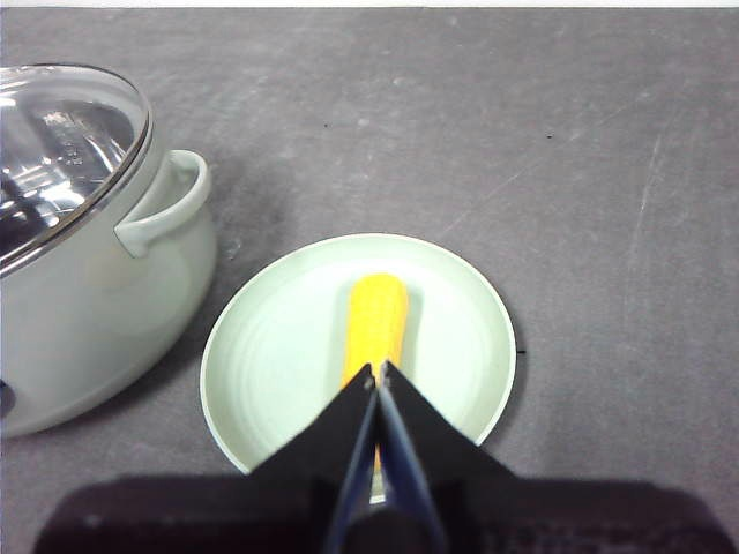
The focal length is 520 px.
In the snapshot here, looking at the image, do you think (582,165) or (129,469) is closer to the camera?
(129,469)

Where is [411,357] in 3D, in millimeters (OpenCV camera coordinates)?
(22, 55, 346)

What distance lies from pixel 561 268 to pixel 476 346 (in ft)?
0.325

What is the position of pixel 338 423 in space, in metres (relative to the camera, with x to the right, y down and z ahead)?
(-0.007, 0.027, 0.096)

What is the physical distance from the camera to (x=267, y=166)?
509 millimetres

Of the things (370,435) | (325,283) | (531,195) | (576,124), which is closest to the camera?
(370,435)

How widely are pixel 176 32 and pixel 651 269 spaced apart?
692mm

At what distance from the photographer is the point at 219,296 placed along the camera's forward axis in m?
0.404

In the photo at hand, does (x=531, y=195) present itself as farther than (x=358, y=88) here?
No

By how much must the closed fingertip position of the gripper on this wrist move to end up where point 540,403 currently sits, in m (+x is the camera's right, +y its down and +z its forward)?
(0.099, 0.053, 0.186)

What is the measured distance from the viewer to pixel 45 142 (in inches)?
16.00

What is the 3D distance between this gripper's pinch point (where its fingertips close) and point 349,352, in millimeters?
183

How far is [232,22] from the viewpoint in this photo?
2.440 feet

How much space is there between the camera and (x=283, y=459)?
84 millimetres

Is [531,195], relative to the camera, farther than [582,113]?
No

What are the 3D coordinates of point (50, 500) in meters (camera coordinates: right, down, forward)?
(-0.196, 0.134, 0.310)

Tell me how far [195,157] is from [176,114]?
314 mm

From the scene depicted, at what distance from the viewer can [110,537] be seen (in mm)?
52

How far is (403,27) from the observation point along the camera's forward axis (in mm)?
674

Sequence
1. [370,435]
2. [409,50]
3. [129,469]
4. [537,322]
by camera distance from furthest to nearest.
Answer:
1. [409,50]
2. [537,322]
3. [129,469]
4. [370,435]

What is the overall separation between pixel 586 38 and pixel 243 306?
50.6 centimetres

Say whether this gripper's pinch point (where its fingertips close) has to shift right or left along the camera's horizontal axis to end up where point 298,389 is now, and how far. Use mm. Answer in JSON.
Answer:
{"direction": "left", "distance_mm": 52}

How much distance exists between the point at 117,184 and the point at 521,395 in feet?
0.869

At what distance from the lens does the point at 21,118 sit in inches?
15.47

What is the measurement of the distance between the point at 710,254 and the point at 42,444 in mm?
475

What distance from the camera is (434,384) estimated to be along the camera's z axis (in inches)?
13.02

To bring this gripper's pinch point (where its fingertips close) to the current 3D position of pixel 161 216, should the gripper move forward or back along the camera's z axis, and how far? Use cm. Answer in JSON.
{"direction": "forward", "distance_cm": 15.0}
